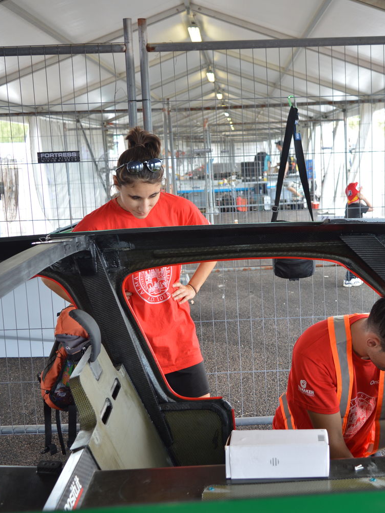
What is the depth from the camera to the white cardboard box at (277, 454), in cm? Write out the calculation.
Opposite edges: (225, 455), (329, 453)
Physical span across the view ≈ 23.1 cm
Span in pixels = sqrt((329 - 225)^2 + (455 - 453)^2) = 104 px
Focal length ≈ 540 px
Depth = focal length * physical span / span in pixels = 540 * 23.1 / 104 = 119.9 cm
